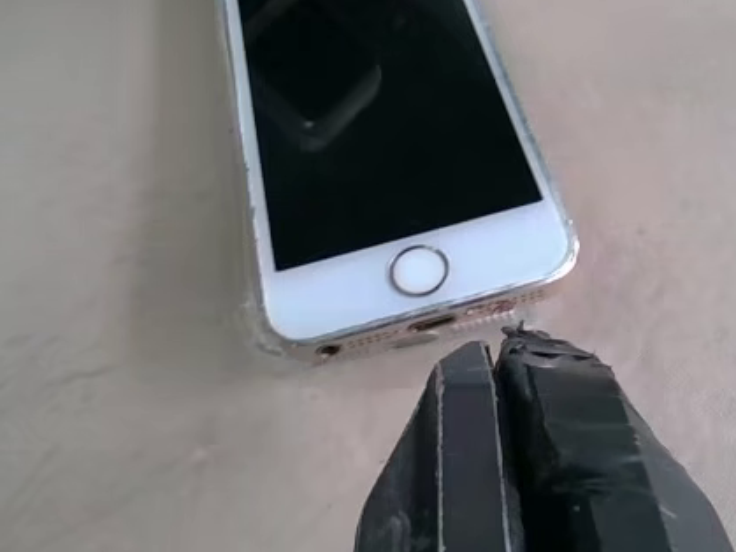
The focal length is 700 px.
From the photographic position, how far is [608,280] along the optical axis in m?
0.130

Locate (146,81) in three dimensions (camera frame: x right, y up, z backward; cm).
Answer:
(-5.2, 4.5, -16.9)

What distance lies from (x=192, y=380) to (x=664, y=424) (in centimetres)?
8.7

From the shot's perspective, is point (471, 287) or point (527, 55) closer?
point (471, 287)

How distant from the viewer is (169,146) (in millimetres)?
160

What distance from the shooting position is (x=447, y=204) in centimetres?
13.4

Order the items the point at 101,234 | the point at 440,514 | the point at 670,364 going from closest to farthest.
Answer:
1. the point at 440,514
2. the point at 670,364
3. the point at 101,234

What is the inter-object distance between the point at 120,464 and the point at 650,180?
118mm

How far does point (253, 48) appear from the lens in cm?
16.1

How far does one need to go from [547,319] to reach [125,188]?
95mm

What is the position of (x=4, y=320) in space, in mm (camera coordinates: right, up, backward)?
(-74, -9, -147)

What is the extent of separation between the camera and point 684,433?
11.5cm

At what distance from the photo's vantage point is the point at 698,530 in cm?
5.7

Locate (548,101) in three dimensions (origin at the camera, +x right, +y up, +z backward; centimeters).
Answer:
(4.0, 3.9, -15.3)

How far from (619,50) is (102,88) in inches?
4.77

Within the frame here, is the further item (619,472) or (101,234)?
(101,234)

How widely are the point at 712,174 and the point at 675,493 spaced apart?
0.098 meters

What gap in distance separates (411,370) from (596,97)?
7.5 centimetres

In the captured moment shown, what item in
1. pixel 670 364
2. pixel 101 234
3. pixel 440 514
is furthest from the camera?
pixel 101 234

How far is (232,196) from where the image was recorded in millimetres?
151

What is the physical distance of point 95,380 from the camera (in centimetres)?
13.8

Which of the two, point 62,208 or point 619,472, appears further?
point 62,208

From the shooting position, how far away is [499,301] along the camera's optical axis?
0.127 meters
